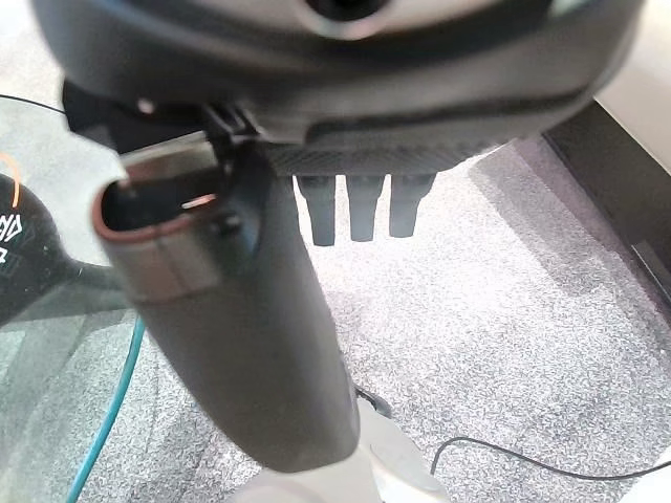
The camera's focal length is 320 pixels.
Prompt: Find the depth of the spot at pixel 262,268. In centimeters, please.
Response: 6.9 centimeters

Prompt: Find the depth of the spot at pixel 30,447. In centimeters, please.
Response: 53.2 centimeters

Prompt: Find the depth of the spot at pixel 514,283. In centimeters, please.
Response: 61.2 centimeters

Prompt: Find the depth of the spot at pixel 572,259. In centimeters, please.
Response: 62.7 centimeters

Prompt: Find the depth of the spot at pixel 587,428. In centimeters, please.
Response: 54.5 centimeters

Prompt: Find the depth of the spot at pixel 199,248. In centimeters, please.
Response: 6.0 centimeters

